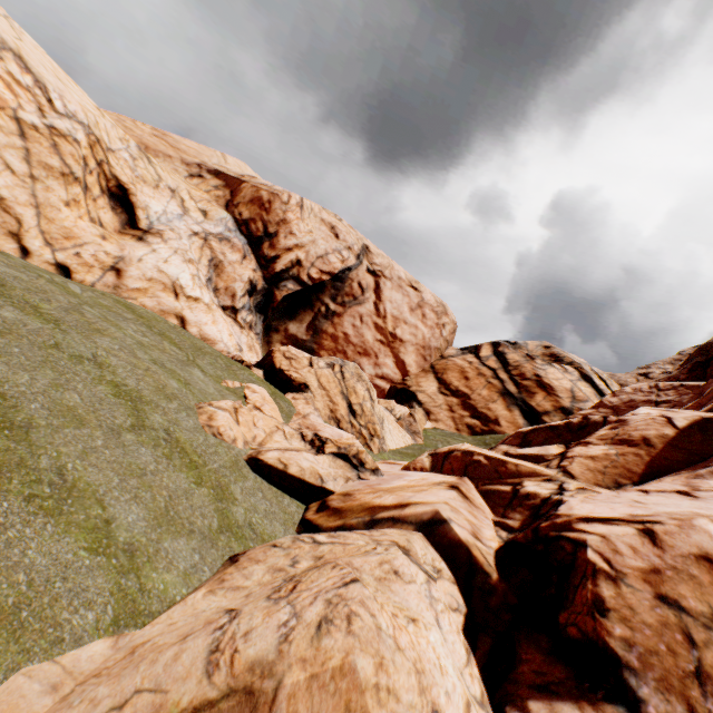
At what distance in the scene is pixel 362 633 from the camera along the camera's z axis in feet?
15.3

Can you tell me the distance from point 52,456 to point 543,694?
32.6ft

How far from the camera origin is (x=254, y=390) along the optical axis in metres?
17.4

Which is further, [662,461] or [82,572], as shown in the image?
[662,461]

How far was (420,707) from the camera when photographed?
4.39 metres

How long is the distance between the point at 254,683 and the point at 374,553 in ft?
12.4

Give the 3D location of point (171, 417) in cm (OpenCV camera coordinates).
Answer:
(-563, 184, 1083)

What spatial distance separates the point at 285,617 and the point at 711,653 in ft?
21.8

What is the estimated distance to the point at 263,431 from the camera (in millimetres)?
13531

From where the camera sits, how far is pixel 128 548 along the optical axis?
6.79 m

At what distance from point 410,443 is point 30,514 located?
872 inches

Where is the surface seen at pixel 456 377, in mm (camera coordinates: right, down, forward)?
(10130, 2094, 36219)

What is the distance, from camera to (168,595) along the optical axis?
261 inches

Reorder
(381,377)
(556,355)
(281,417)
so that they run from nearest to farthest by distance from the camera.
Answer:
(281,417)
(381,377)
(556,355)

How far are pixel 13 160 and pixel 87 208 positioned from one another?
3.71m

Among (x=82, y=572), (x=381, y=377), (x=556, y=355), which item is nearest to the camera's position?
(x=82, y=572)

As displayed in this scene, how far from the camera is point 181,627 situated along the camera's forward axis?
18.0 feet

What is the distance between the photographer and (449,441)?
2773 cm

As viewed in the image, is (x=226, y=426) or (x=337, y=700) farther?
(x=226, y=426)

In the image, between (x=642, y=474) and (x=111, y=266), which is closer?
(x=642, y=474)

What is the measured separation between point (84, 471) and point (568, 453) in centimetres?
1576

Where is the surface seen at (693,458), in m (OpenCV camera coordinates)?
(11.62, 3.51, 12.29)

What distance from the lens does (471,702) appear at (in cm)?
494
